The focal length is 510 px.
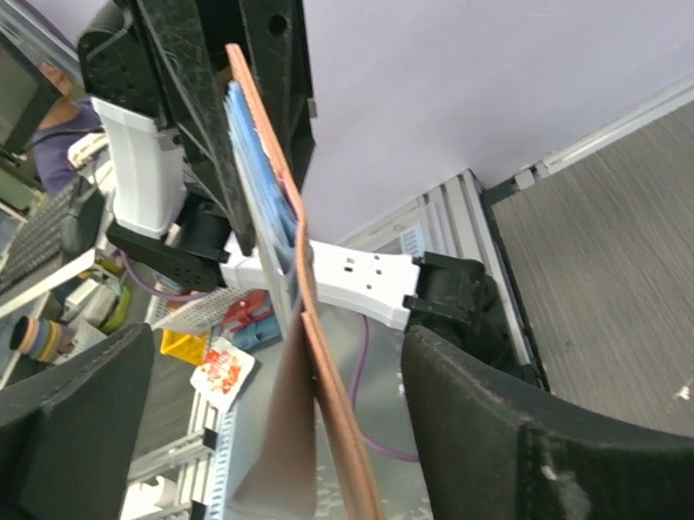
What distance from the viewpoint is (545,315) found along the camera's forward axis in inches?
22.51

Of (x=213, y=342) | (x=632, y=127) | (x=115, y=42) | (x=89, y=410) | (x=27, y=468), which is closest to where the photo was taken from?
(x=27, y=468)

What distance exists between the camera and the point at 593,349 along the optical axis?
0.519 m

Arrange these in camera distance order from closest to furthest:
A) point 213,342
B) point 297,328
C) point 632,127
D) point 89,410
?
point 89,410 → point 297,328 → point 632,127 → point 213,342

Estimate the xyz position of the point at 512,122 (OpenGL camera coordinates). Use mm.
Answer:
(225, 189, -737)

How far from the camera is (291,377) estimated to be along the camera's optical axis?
0.118 metres

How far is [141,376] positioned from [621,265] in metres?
0.538

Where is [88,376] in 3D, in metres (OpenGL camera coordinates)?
(-0.051, -0.023, -0.094)

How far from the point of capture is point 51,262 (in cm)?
65.1

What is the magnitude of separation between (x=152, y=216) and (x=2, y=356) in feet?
11.611

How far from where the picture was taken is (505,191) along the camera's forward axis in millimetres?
745

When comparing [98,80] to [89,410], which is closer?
[89,410]

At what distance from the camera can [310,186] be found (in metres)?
0.805

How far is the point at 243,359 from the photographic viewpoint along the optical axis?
2.818 feet

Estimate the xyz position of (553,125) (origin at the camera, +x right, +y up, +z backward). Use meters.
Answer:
(0.281, 0.186, -0.741)

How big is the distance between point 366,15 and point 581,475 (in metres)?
0.645

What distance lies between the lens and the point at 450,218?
754mm

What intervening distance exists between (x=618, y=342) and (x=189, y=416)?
2.476 feet

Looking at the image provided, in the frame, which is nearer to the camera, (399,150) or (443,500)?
(443,500)

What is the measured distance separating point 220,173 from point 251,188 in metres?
0.048

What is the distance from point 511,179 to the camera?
0.754m

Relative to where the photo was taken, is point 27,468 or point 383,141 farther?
point 383,141

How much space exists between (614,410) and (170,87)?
0.455 meters
